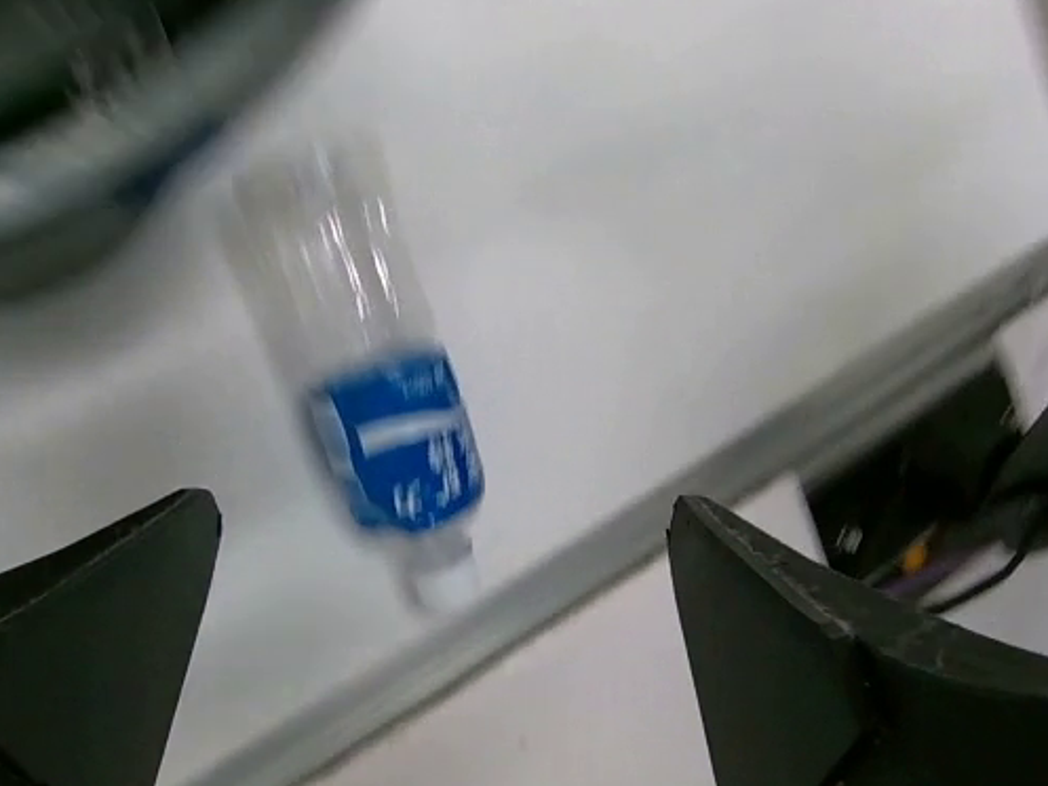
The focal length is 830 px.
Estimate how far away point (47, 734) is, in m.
0.093
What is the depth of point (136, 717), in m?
0.117
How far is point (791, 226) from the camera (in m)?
0.471
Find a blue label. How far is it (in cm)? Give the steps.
Location: (393, 430)
Opposite edges: (372, 366), (427, 530)
Apparent size = √((427 − 372)² + (530 − 366)²) = 173 px
Real size ≈ 7.3 cm
Depth = focal length × real size ÷ apparent size = 830 × 7.3 ÷ 173 = 35.0 cm
